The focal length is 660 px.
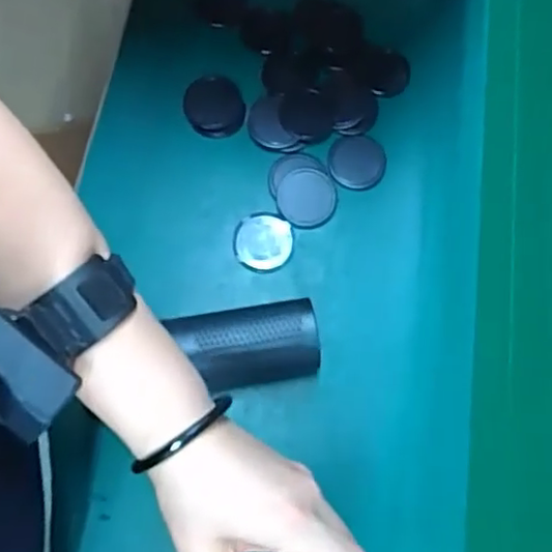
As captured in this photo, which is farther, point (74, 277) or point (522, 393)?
point (522, 393)

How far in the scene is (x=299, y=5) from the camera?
61.0 cm

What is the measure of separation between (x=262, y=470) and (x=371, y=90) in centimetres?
37.0

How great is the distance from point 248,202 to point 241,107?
9.2 centimetres

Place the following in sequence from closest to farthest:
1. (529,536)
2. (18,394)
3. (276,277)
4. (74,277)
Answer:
(18,394)
(74,277)
(276,277)
(529,536)

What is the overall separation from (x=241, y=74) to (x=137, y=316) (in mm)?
318

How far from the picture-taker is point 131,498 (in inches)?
20.11

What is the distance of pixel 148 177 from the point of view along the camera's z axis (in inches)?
22.34

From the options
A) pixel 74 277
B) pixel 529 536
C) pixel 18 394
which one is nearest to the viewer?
pixel 18 394

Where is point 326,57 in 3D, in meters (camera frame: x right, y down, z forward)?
(0.047, -0.205, 0.591)

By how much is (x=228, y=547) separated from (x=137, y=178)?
1.047ft

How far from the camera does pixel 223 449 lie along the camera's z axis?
35.6 cm

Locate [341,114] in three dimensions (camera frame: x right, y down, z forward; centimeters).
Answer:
(5.9, -14.8, 58.1)

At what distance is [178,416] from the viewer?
0.363 meters

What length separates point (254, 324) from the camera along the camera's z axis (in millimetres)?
494

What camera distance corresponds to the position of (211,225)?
0.560m

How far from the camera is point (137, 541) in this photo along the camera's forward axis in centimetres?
50.8

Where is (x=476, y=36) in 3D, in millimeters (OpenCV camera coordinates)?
(210, -250, 649)

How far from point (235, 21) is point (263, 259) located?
238 millimetres

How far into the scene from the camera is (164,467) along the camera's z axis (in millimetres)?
356

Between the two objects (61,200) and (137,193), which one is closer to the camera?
(61,200)

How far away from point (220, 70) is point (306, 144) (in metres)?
0.109

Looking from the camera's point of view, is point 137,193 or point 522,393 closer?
point 137,193
